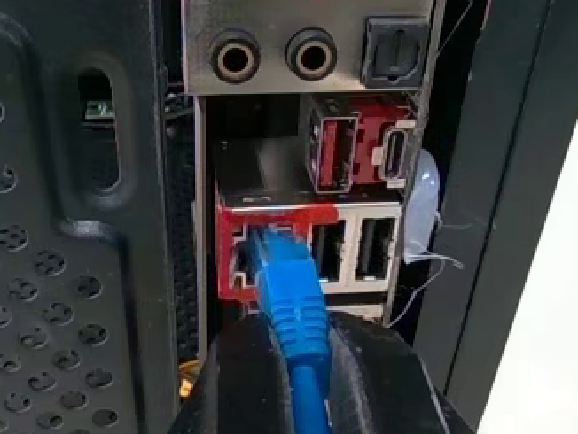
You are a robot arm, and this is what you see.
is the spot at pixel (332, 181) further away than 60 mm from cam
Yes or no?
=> Yes.
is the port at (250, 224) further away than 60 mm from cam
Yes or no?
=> Yes.
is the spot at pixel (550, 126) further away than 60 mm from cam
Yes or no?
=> Yes.
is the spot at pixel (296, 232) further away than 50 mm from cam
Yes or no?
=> Yes.
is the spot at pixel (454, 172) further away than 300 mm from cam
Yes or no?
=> No.
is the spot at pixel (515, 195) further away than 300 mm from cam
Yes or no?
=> No.
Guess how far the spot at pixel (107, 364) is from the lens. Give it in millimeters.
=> Approximately 139 mm.
